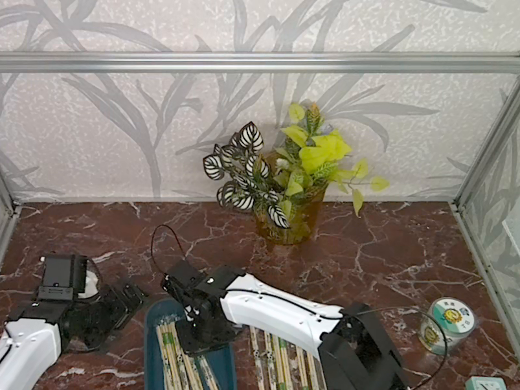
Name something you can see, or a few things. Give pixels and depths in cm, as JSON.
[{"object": "amber glass vase", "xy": [300, 213], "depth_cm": 118.4}, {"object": "green artificial plant", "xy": [307, 158], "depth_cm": 97.9}]
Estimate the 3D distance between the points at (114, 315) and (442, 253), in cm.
78.8
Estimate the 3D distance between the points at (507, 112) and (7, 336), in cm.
108.5
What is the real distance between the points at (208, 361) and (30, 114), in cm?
66.9
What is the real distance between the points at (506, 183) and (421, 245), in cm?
23.5
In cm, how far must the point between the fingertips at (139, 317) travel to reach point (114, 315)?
10.1
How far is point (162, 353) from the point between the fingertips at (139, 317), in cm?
11.2
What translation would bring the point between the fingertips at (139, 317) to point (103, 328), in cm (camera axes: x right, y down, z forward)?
-4.1, 0.0, -11.1
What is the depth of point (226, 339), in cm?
87.6
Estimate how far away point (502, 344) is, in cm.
97.3
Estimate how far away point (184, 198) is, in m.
1.253
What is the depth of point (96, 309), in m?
0.756
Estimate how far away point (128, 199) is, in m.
1.247
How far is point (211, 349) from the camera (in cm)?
87.2
